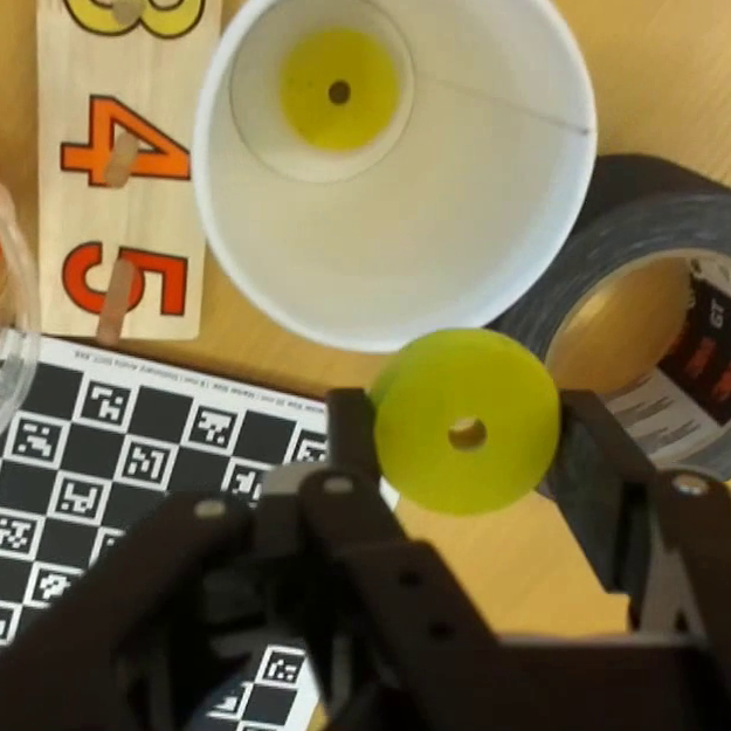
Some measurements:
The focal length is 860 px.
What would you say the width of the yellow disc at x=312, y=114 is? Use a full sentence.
The real width of the yellow disc at x=312, y=114 is roughly 3.8cm.

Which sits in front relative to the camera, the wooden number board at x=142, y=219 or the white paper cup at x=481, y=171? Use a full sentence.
Between the wooden number board at x=142, y=219 and the white paper cup at x=481, y=171, the one closer to the camera is the white paper cup.

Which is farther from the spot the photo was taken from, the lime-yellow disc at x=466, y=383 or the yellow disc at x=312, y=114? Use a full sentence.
Out of the lime-yellow disc at x=466, y=383 and the yellow disc at x=312, y=114, the one further from the camera is the yellow disc.

